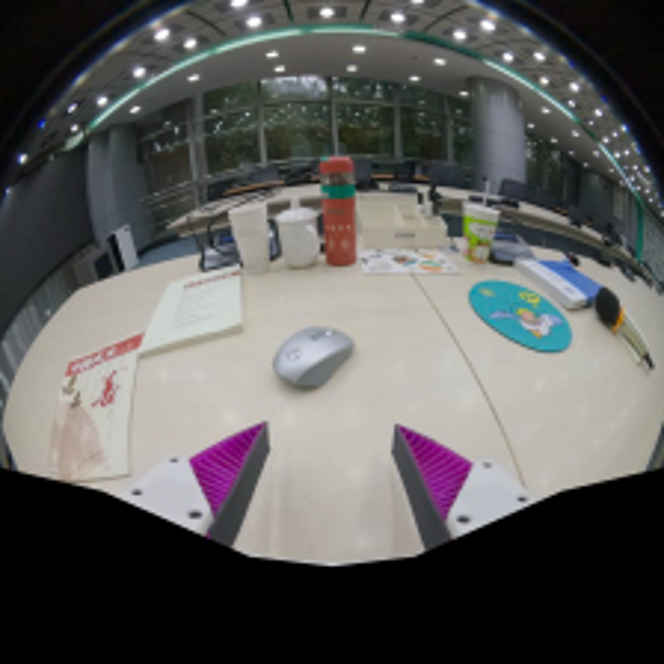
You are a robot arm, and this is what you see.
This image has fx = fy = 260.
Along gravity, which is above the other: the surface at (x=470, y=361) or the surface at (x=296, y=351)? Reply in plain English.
The surface at (x=296, y=351) is higher.
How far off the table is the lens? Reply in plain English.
It's 21.1 cm up.
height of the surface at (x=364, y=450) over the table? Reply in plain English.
It's 0.0 cm up.
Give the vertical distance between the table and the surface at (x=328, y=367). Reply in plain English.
It's 1.6 cm up.
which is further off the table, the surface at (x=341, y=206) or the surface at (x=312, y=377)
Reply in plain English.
The surface at (x=341, y=206) is higher.
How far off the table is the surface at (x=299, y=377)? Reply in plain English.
It's 2.3 cm up.
